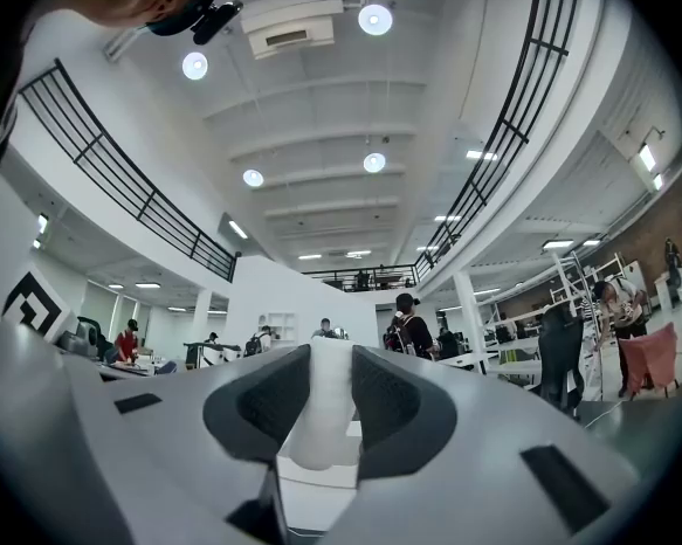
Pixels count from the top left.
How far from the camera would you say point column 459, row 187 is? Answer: 556.2 cm from the camera.
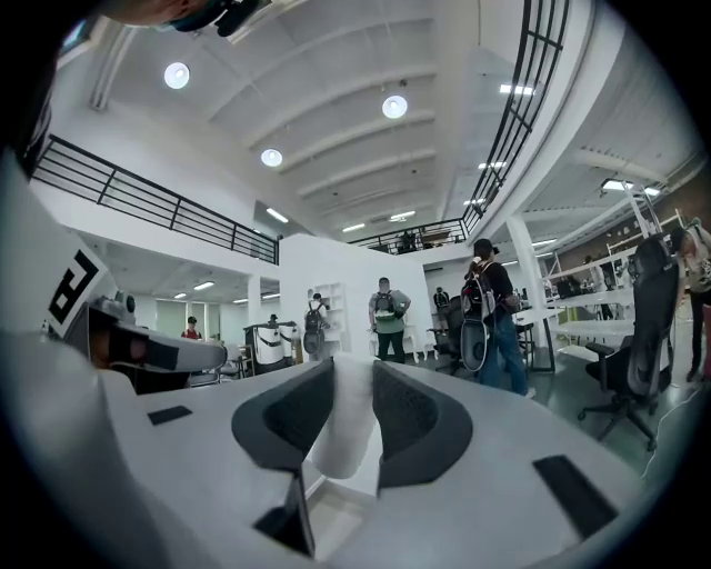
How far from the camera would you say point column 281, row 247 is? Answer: 489.4 cm from the camera.
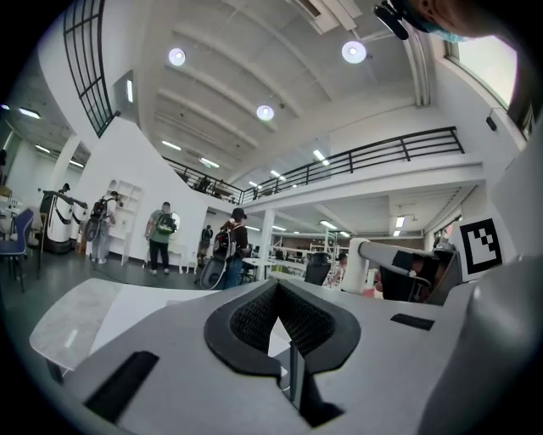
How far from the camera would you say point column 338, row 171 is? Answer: 309.7 cm from the camera.
